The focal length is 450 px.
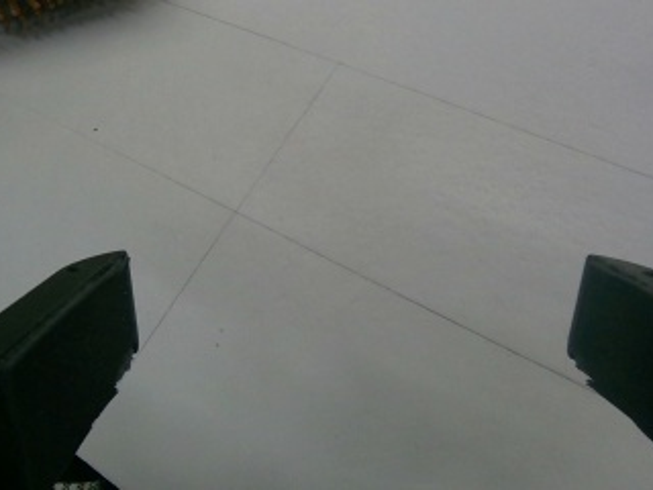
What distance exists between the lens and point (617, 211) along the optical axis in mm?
182

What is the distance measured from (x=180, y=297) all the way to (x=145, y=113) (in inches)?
3.88

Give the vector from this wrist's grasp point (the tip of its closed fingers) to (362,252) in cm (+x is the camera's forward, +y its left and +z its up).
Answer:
(6.8, -1.0, 0.4)

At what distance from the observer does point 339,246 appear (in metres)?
0.182

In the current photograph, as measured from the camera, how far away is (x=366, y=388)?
16.0 cm

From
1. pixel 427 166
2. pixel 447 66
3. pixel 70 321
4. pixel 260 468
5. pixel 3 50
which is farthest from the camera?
pixel 3 50

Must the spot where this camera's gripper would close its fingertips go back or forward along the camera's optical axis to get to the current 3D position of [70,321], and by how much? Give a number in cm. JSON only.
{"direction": "back", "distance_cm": 4.6}

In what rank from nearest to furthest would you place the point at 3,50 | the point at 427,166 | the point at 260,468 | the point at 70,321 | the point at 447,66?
the point at 70,321 < the point at 260,468 < the point at 427,166 < the point at 447,66 < the point at 3,50

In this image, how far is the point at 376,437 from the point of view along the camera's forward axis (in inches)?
6.03

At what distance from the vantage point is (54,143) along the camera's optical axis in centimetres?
21.1

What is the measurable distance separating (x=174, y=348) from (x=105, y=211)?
73 millimetres

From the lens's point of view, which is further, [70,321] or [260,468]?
[260,468]

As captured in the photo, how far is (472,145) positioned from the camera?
0.197 meters

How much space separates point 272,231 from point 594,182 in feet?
0.444

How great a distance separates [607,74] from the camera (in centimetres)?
20.8

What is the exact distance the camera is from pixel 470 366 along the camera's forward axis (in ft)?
0.529

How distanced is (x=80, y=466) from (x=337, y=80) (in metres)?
0.194

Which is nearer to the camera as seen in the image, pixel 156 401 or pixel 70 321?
pixel 70 321

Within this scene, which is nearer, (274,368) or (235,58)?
(274,368)

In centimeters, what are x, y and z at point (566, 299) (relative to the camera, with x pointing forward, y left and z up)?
(16.9, -9.0, -2.0)

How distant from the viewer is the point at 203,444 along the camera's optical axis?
0.507 feet

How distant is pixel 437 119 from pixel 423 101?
0.040 ft

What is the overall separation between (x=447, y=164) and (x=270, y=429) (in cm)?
12.9

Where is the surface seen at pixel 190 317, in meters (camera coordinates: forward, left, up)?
(0.173, 0.054, -0.029)

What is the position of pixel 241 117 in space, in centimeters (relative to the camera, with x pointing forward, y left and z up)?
(21.0, 4.1, 6.1)

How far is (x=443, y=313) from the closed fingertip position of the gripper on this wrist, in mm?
72

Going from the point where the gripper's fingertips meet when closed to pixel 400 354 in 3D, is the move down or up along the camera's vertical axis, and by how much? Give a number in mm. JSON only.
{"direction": "down", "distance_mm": 34}
